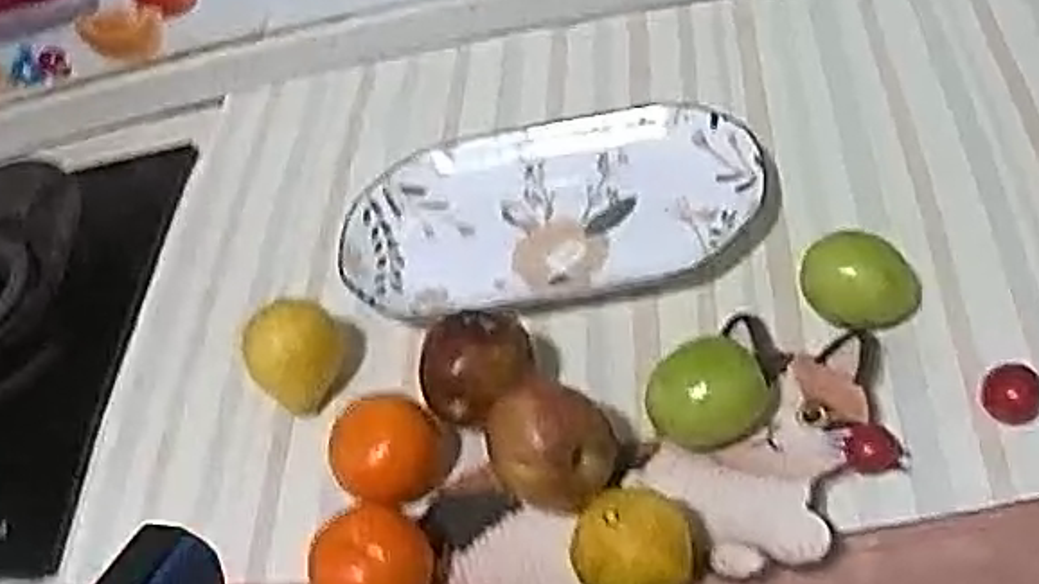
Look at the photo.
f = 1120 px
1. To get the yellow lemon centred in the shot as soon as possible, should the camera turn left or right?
Left.
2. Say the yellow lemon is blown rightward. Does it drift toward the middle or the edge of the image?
The middle.
